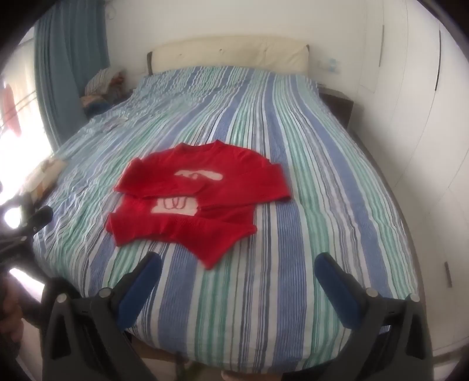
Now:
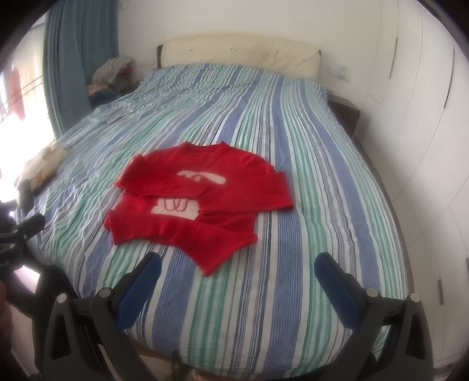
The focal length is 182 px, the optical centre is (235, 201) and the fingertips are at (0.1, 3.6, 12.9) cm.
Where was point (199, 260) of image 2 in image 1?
[200, 255]
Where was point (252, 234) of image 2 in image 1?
[252, 226]
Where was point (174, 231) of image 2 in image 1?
[174, 229]
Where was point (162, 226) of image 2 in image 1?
[163, 225]
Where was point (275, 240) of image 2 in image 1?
[275, 230]
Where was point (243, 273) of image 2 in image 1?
[245, 265]
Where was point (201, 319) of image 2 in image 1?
[206, 314]
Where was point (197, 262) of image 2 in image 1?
[199, 256]
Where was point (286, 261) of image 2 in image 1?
[287, 249]
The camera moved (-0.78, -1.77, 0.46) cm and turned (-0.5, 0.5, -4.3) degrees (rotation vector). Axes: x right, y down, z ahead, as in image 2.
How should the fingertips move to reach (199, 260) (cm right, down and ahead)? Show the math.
Match in image 1: (200, 255)
Lens distortion: small
Corrected for the turn = (200, 255) rotated by (0.5, -0.5, 4.3) degrees = (195, 251)
Parallax in y = 251 − 260 = -9 px, too small to triangulate
Depth ≈ 32.2 cm
Right of the camera ≈ -6.7 cm
Down from the camera ≈ 11.1 cm
From the fingertips = (right, down, depth) − fingertips = (-6.7, 11.1, 32.2) − (0.1, 3.6, 12.9) = (-6.8, 7.5, 19.3) cm
Would the fingertips close on that exact spot? no
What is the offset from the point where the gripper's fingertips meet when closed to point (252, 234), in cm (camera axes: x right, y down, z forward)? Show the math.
Match in image 1: (252, 226)
Lens distortion: small
Corrected for the turn = (252, 226) rotated by (0.5, -0.5, 4.3) degrees = (249, 226)
Parallax in y = 226 − 234 = -8 px, too small to triangulate
Depth ≈ 35.4 cm
Right of the camera ≈ 3.4 cm
Down from the camera ≈ 6.6 cm
From the fingertips = (right, down, depth) − fingertips = (3.4, 6.6, 35.4) − (0.1, 3.6, 12.9) = (3.3, 3.0, 22.5) cm
Would the fingertips close on that exact spot? no
